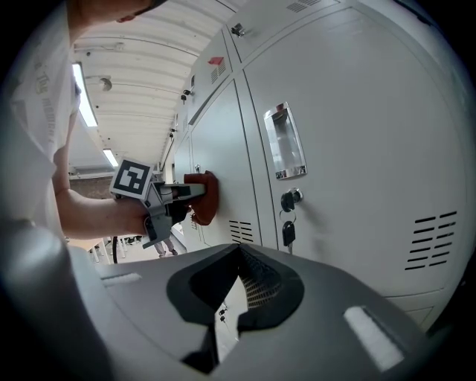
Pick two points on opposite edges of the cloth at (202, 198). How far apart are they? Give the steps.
Physical span ≈ 6.4 cm
Opposite edges: (190, 200), (218, 196)
Apparent span = √((218 − 190)² + (200 − 196)²) = 28 px
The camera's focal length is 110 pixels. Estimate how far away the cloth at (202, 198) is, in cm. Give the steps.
Depth = focal length × physical span / apparent span = 110 × 6.4 / 28 = 25.1 cm
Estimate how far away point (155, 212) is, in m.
0.166
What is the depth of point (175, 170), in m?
0.602
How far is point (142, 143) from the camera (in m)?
2.486
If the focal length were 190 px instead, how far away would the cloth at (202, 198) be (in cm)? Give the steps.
Depth = focal length × physical span / apparent span = 190 × 6.4 / 28 = 43.4 cm
